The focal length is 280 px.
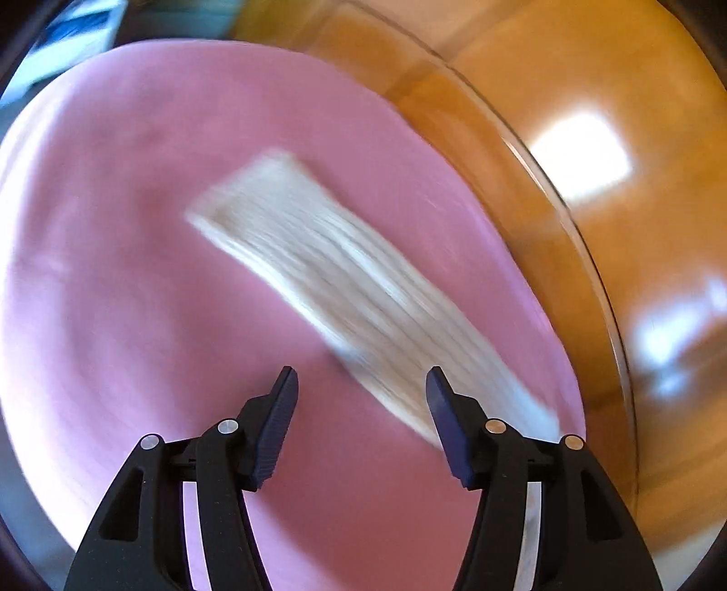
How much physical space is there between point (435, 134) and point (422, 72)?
0.443ft

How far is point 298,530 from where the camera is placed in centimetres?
10.2

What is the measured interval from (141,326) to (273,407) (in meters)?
0.076

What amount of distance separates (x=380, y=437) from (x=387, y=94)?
58.3 centimetres

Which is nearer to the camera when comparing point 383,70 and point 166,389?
point 166,389

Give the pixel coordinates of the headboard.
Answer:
(591, 136)

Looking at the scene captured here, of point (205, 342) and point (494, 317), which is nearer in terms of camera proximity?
point (205, 342)

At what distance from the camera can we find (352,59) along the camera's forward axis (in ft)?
1.454

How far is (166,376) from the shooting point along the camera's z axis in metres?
0.099

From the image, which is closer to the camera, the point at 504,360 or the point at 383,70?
the point at 504,360

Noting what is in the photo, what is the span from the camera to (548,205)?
1.273 feet

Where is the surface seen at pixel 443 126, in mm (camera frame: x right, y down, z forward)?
(151, -324, 433)

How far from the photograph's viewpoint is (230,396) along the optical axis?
11.5 centimetres

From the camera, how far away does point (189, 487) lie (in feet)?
0.278

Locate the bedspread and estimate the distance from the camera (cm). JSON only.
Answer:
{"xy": [137, 272], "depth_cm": 10.4}

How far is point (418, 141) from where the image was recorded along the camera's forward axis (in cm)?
37.2

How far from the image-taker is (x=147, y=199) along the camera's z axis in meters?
0.117

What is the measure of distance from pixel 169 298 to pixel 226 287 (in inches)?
1.25

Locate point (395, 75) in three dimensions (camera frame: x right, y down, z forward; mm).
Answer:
(64, -449, 422)
